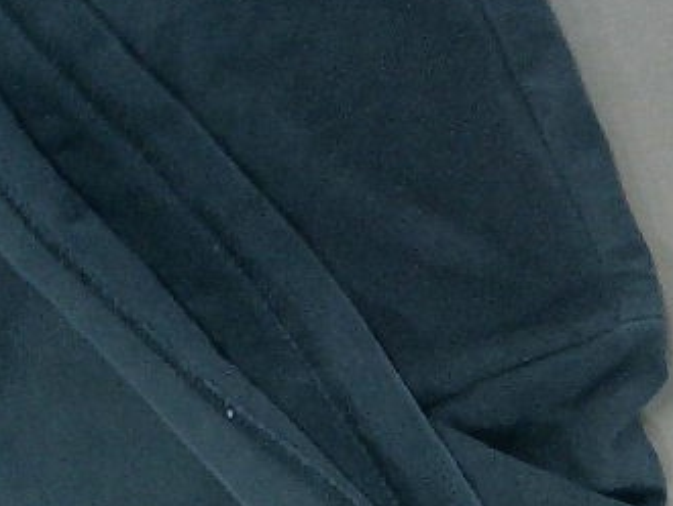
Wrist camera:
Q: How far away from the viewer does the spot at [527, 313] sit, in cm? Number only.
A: 25.1
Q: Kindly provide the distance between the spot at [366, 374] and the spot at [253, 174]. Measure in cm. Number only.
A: 6.5
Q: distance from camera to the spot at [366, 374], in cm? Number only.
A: 26.4
